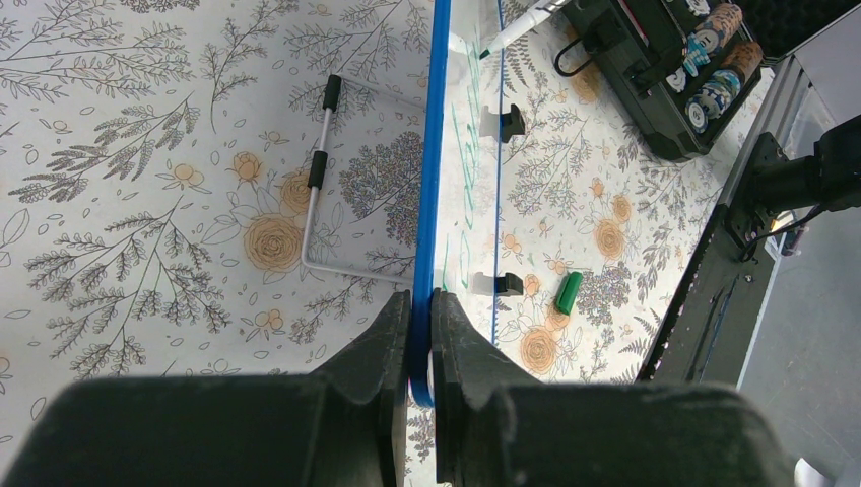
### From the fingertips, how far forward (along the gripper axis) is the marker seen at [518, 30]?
Close to 17.0 cm.

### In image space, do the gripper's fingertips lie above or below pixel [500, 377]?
In the photo, the gripper's fingertips are above pixel [500, 377].

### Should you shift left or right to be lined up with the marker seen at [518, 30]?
right

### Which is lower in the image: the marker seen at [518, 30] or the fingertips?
In the image, the fingertips appear lower than the marker seen at [518, 30].

